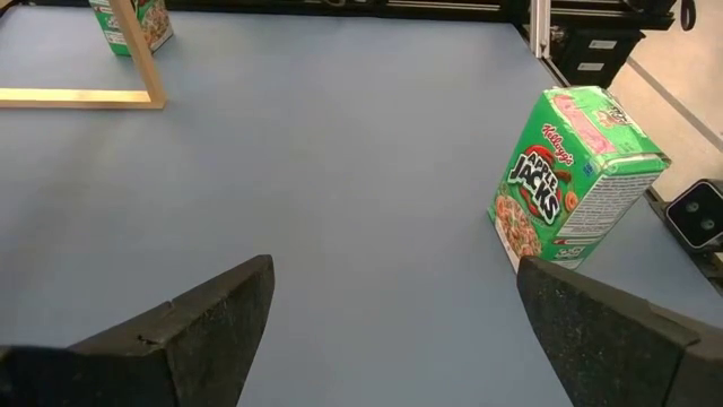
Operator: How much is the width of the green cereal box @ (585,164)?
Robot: roughly 3.1 in
